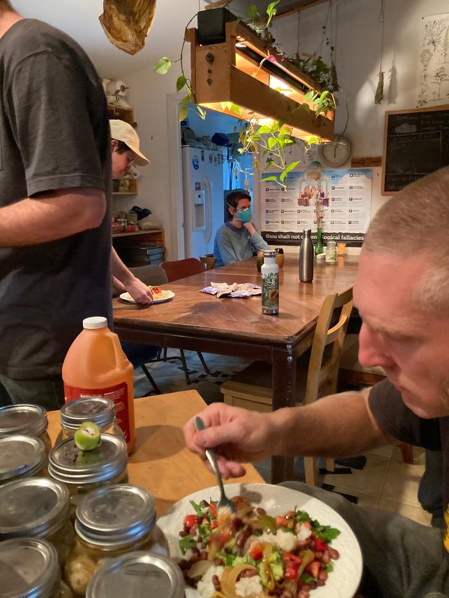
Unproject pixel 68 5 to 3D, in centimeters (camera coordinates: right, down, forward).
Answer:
(-122, -230, 364)

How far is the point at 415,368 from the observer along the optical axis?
0.67 metres

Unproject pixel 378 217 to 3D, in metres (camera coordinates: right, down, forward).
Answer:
(0.23, -0.12, 0.71)

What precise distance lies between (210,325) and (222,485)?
1134 millimetres

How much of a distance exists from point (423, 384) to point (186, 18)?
4602mm

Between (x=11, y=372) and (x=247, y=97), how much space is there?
1707 millimetres

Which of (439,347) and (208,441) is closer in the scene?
(439,347)

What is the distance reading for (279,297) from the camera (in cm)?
253

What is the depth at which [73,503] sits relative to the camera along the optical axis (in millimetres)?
573

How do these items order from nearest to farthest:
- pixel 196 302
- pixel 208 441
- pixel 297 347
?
pixel 208 441 → pixel 297 347 → pixel 196 302

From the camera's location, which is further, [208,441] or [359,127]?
[359,127]

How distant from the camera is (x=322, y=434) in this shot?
1.06 m

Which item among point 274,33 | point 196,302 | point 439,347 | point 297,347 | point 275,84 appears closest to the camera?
point 439,347

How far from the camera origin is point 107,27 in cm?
219

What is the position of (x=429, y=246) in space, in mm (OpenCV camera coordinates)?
(268, -69, 606)

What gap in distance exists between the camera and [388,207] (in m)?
0.69

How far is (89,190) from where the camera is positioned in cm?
107

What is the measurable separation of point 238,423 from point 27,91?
0.85 metres

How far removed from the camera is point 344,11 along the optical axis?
4.16m

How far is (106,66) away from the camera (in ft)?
16.5

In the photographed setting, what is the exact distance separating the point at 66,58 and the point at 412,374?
0.97 meters

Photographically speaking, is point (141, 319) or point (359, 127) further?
point (359, 127)

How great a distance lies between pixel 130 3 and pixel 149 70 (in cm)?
334
